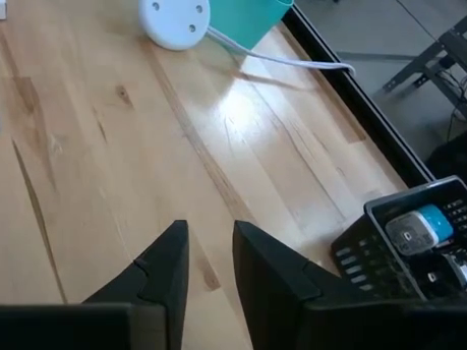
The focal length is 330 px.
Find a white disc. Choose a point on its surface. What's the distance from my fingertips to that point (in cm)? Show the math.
Where the fingertips would meet: at (218, 238), depth: about 10.9 cm
White disc: at (174, 19), depth: about 29.2 cm
Forward = object depth - fingertip depth = 29.2 - 10.9 = 18.3 cm
Right of the fingertips: about -2.1 cm
Down from the fingertips: about -16.2 cm
Total distance = sqrt(forward^2 + right^2 + down^2) = sqrt(18.3^2 + (-2.1)^2 + (-16.2)^2) = 24.5 cm
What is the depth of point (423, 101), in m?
2.842
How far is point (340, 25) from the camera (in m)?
2.952
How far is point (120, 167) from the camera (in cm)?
21.6
